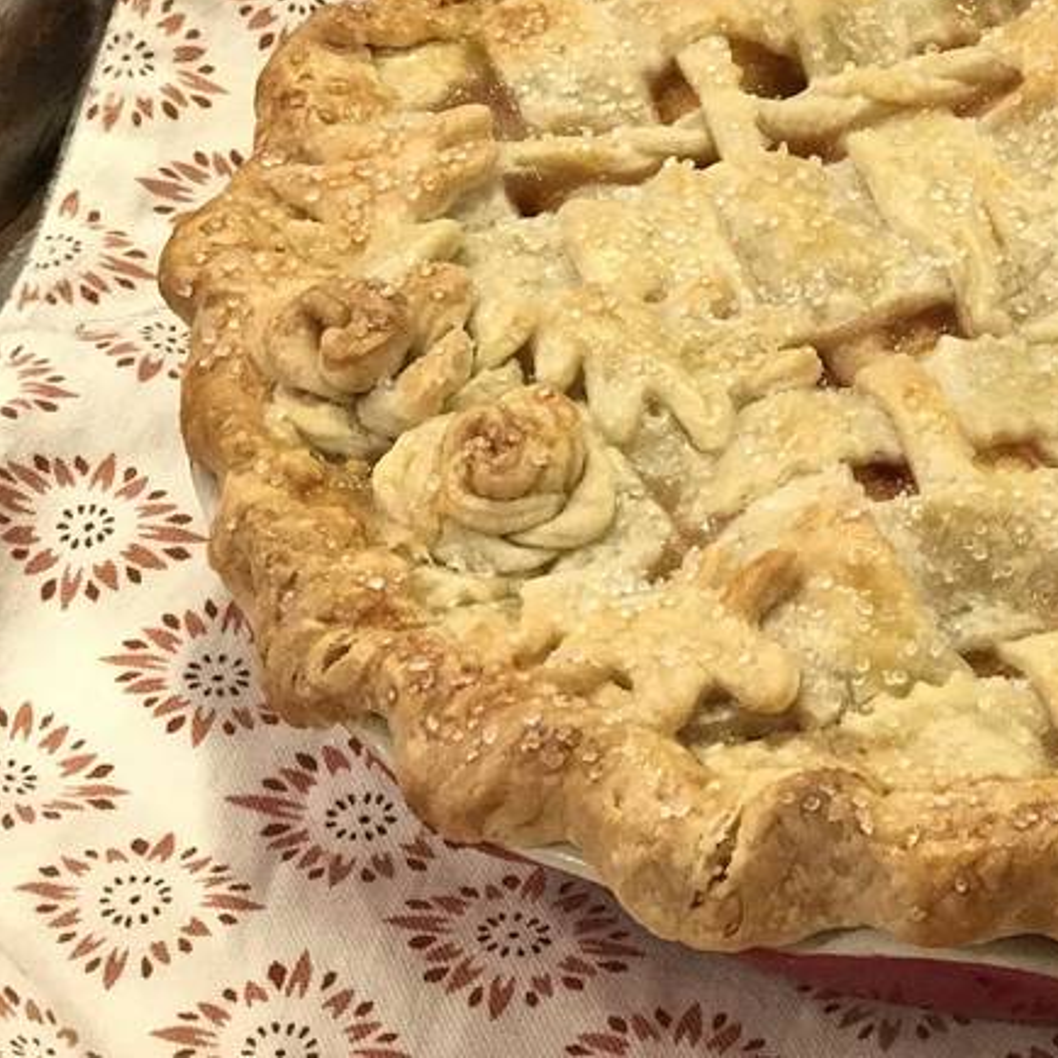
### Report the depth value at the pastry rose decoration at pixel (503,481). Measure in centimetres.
49.8 centimetres

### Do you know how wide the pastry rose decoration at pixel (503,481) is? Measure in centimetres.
3.4 centimetres

